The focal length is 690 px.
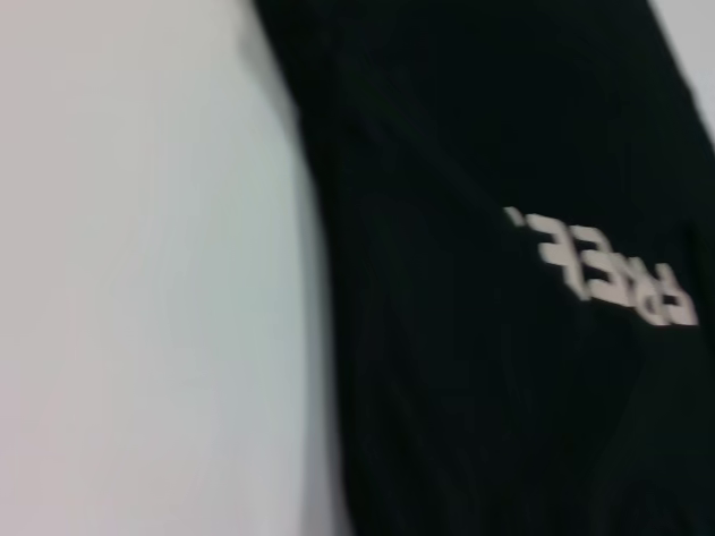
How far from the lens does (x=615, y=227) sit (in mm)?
451

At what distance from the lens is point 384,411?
0.862ft

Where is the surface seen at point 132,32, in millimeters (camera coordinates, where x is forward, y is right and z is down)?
(274, -89, -93)

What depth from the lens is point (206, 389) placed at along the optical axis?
225 millimetres

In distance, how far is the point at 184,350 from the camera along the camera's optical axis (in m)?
0.23

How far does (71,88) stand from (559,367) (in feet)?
0.81

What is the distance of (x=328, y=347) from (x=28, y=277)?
0.11 meters

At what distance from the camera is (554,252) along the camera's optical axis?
0.39 meters

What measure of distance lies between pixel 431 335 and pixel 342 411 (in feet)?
0.19

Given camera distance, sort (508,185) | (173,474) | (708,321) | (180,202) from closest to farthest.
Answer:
(173,474) < (180,202) < (508,185) < (708,321)

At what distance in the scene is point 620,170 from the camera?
0.49m

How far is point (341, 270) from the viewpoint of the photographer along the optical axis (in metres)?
0.28

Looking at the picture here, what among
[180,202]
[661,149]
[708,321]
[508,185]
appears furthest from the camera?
[661,149]

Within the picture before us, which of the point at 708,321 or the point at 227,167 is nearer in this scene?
the point at 227,167

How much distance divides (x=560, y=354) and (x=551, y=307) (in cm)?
2.6

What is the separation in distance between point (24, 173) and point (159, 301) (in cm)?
5.8

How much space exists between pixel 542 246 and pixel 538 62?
0.554 feet

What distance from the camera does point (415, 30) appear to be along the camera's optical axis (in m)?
0.41

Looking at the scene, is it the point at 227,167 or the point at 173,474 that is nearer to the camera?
the point at 173,474

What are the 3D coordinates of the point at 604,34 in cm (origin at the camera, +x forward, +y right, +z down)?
(59.2, 20.8, -19.7)

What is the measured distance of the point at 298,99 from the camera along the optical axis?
31.5 cm

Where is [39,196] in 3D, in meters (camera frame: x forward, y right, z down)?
(0.219, -0.101, -0.023)

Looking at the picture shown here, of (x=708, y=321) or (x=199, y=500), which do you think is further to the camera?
(x=708, y=321)
